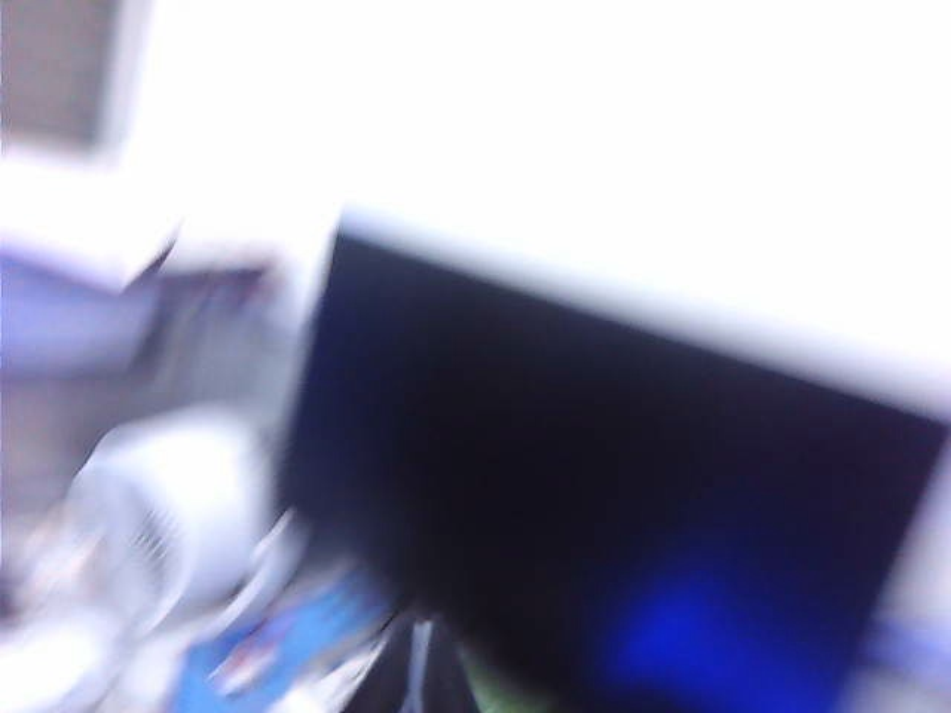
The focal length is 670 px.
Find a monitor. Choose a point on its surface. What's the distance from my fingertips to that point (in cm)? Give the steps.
Where the fingertips would meet: pixel (420, 617), depth ≈ 9.6 cm
Monitor: pixel (596, 507), depth ≈ 50.2 cm
Forward = object depth − fingertip depth = 50.2 − 9.6 = 40.6 cm
Right of the fingertips ≈ 9.3 cm
Down from the fingertips ≈ 7.6 cm
Straight-line distance = √(forward² + right² + down²) = √(40.6² + 9.3² + 7.6²) = 42.3 cm
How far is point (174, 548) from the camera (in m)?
0.689
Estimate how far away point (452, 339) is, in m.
0.562
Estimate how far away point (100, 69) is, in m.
1.002
